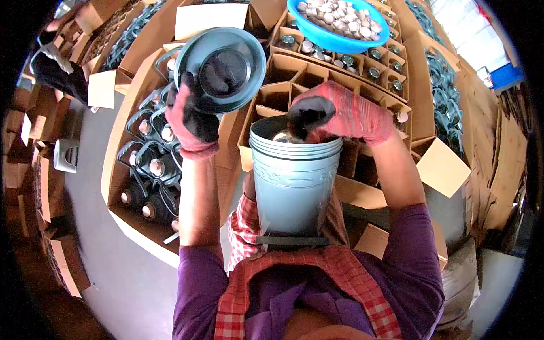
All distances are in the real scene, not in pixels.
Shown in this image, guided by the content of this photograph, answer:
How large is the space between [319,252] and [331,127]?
0.698 ft

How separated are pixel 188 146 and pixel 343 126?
0.20 metres

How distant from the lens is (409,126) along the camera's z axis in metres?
0.50

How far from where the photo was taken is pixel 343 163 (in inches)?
20.67

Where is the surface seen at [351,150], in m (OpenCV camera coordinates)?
(0.248, -0.062, 0.488)

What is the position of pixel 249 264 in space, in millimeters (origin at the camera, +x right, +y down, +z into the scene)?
(-32, 152, 260)

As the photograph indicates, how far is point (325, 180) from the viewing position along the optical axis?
0.22 m

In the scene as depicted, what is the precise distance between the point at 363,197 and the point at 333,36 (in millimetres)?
586

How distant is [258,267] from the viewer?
227mm

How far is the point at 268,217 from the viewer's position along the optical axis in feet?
0.91

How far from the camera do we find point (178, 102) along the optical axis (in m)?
0.19

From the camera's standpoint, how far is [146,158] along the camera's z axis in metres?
0.54

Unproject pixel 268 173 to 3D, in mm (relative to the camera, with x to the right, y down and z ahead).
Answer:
(-2, 3, 217)

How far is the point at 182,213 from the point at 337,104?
0.29 metres

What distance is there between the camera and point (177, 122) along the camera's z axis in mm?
203

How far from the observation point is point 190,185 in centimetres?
25.7
